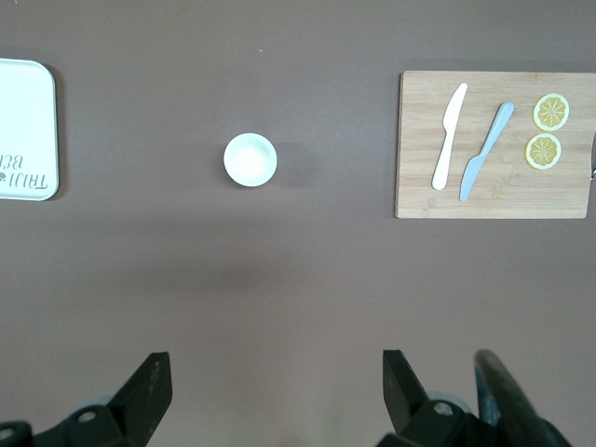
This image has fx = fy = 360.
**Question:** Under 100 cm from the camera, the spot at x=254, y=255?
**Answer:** yes

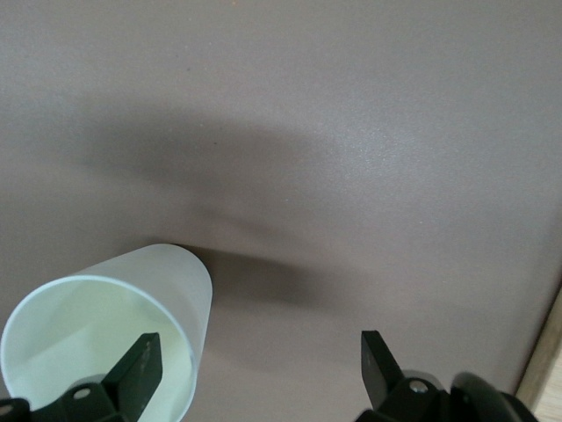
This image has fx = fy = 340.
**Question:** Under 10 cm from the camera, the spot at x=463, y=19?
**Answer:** no

